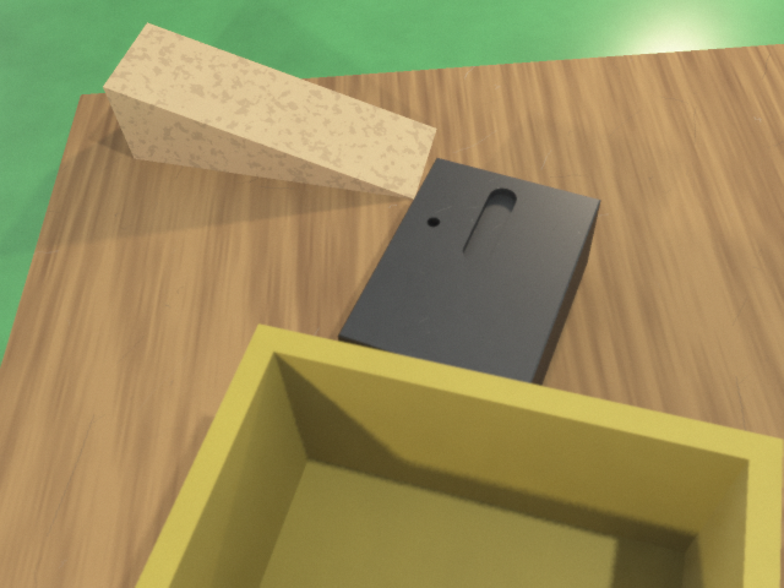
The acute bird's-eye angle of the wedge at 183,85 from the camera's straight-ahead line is 71°.
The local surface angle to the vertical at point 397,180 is 73°.
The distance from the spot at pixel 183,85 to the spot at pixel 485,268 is 6.4 inches.
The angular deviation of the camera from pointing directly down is 36°.
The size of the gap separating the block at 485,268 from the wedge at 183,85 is 0.6 inches.
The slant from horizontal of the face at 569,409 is 0°.
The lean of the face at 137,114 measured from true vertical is 0°.
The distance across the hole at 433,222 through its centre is 0.2 inches.
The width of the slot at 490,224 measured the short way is 0.4 inches.
